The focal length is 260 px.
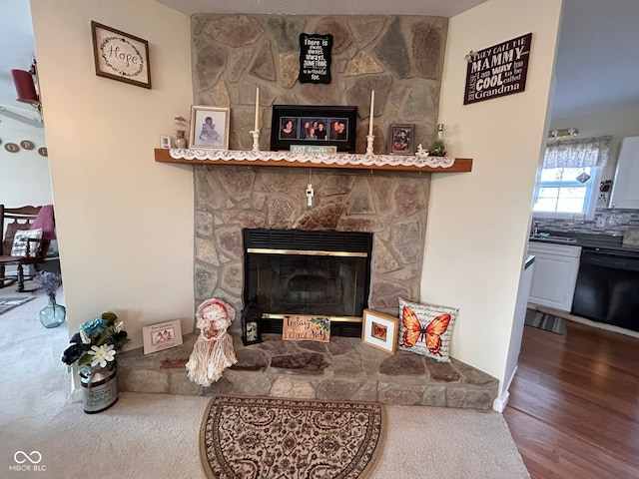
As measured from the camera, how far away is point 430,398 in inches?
62.6

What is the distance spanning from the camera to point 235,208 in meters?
1.87

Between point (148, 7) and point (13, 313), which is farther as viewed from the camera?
point (13, 313)

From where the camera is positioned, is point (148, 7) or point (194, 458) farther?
point (148, 7)

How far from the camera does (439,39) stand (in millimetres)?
1656

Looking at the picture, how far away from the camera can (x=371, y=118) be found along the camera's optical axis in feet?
5.11

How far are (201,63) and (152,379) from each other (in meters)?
2.03

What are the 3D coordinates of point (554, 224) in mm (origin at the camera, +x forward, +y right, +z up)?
(3533, 3137, 206)

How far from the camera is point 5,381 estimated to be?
1698mm

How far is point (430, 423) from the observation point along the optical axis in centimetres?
148

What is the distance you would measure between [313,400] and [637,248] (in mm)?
3635

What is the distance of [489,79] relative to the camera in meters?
1.49

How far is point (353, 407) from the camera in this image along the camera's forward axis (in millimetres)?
1555

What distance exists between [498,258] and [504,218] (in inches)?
9.5

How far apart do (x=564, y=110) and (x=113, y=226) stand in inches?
183

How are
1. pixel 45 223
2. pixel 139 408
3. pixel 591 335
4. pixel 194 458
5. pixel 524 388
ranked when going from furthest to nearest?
pixel 45 223, pixel 591 335, pixel 524 388, pixel 139 408, pixel 194 458

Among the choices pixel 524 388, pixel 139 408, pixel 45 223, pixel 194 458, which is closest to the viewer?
pixel 194 458

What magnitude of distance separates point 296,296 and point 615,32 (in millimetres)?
2864

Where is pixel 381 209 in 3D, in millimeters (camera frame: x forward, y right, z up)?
(1840, 434, 212)

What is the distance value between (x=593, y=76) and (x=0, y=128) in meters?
6.74

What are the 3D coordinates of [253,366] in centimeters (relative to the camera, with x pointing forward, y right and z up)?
(164, -41, -79)

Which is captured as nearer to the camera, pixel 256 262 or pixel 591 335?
pixel 256 262

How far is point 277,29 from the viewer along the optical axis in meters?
1.71
